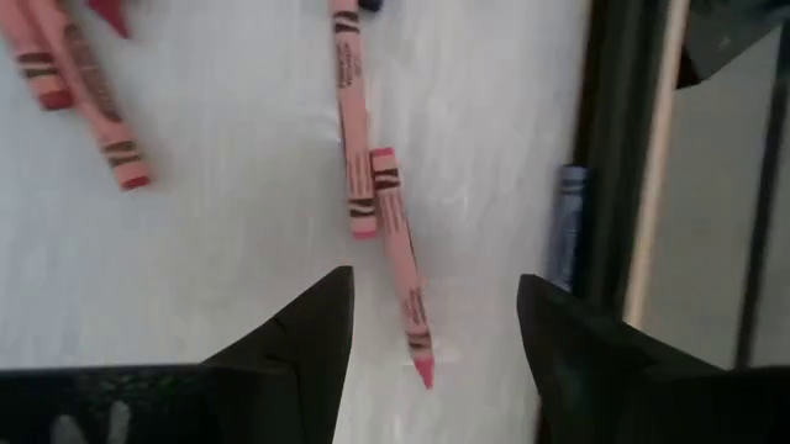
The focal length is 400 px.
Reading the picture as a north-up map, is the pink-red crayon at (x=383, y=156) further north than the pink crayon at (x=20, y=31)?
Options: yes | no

no

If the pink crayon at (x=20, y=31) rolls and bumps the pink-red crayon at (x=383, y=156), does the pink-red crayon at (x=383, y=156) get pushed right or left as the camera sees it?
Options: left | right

right

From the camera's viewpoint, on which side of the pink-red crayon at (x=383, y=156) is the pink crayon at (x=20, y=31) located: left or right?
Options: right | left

left

